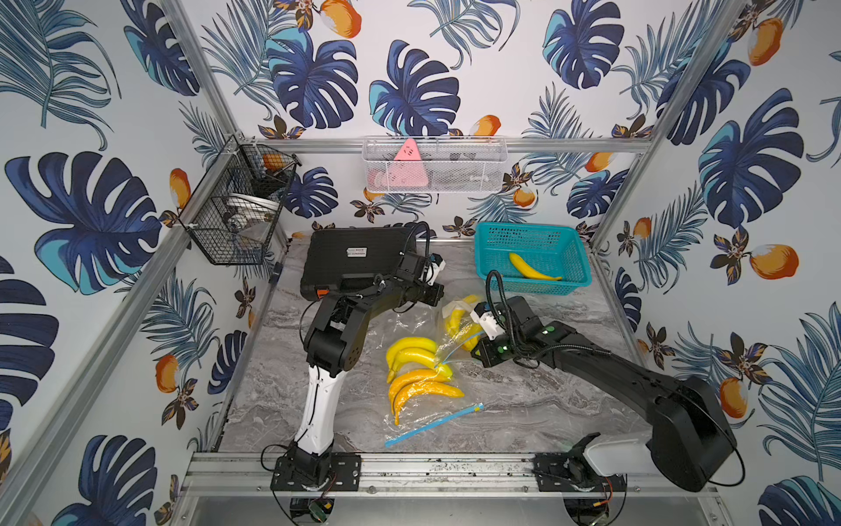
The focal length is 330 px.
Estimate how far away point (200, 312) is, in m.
0.816
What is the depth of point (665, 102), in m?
0.873
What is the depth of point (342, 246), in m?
1.133
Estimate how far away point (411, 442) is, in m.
0.810
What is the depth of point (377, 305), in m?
0.679
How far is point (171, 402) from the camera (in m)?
0.715
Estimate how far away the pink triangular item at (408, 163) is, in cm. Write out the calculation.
Real span: about 13.6 cm
Opposite edges: (408, 138), (408, 188)
Apparent span = 188 - 138 = 50 px
Distance = focal length * real span / apparent span = 330 * 13.6 / 50 = 89.8 cm
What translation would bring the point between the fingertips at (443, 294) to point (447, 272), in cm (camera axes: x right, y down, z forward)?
2.1, -7.0, 11.6
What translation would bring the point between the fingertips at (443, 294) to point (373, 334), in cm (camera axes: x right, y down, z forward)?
-20.7, 11.2, -8.8
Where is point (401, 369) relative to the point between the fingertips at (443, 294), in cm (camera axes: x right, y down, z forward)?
-12.5, 20.4, -11.8
